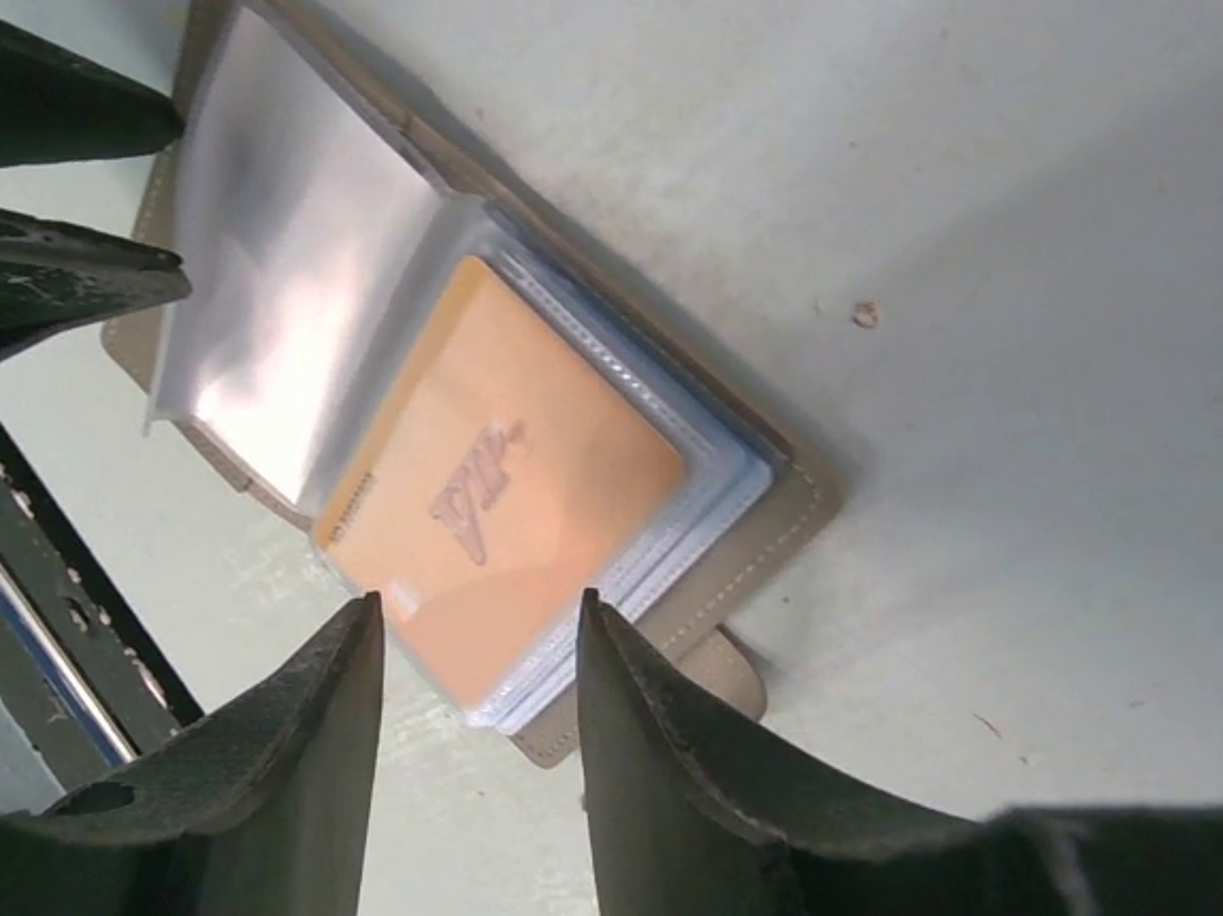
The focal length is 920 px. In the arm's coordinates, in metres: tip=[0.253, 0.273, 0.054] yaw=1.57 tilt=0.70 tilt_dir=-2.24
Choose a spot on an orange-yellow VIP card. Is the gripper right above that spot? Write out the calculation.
Orange-yellow VIP card: pixel (514, 473)
Where the gripper would land: (573, 535)
Gap right in the image ≈ -0.012 m
Gap up in the image ≈ 0.010 m
Image right, in the arm's axes = (cos(yaw), sin(yaw)) = (cos(1.57), sin(1.57)) = (0.001, 1.000)
Image up, in the arm's axes = (-sin(yaw), cos(yaw)) = (-1.000, 0.001)
Move = gap right · image right + gap up · image up = -0.012 · (0.001, 1.000) + 0.010 · (-1.000, 0.001) = (-0.010, -0.012) m
Goal = tip + move = (0.253, 0.273) + (-0.010, -0.012) = (0.243, 0.261) m
Distance to move = √((-0.010)² + (-0.012)²) = 0.016 m
Lined up (within 0.02 m)? 0.016 < 0.02, so yes
